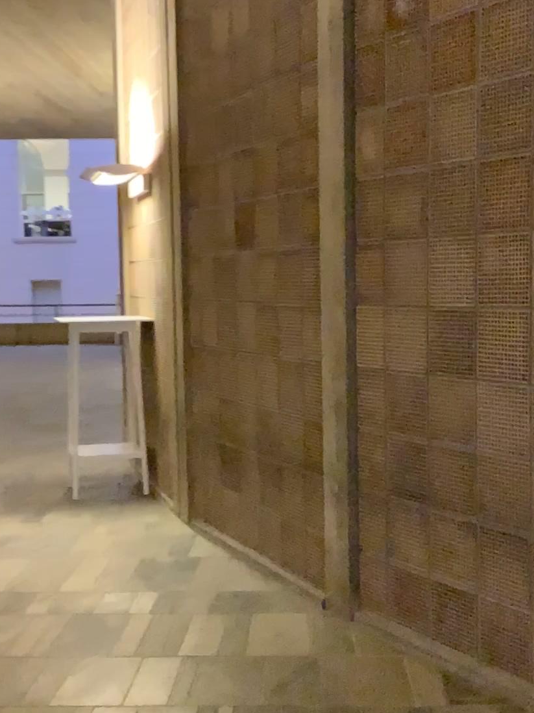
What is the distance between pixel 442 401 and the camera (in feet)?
12.3

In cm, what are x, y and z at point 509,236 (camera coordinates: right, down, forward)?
(80, -40, 342)

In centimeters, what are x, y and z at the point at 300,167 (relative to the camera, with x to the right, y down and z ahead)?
(15, -82, 450)

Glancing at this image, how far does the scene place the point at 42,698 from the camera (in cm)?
353

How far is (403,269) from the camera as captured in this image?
3.90m

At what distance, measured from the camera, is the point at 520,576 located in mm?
3466

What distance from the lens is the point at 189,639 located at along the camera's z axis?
13.4ft

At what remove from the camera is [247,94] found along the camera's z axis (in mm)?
4816

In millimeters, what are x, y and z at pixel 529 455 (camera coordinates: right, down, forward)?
(862, 324, 3395)

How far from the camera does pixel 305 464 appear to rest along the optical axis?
460cm

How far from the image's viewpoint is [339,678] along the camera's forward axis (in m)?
3.65

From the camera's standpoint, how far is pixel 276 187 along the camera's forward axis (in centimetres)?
468
